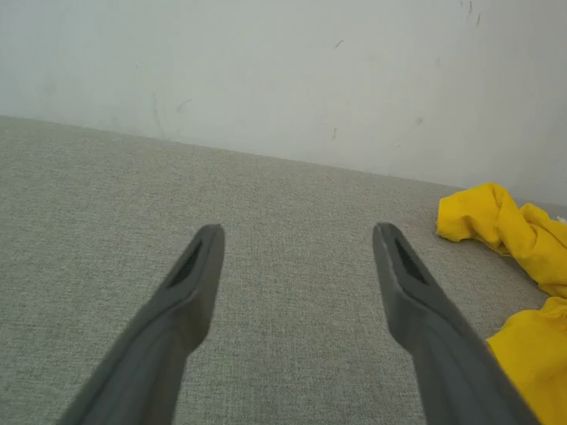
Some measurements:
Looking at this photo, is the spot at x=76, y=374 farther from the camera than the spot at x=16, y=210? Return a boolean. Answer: False
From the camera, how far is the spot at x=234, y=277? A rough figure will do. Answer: 255 millimeters.
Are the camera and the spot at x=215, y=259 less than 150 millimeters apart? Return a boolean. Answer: True
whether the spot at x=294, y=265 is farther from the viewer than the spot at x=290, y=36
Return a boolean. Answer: False
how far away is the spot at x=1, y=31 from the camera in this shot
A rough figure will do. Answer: 486 millimeters.
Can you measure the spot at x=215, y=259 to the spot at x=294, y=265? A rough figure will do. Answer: 181 millimeters.
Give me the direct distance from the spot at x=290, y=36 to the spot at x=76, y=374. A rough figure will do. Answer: 447 millimeters.
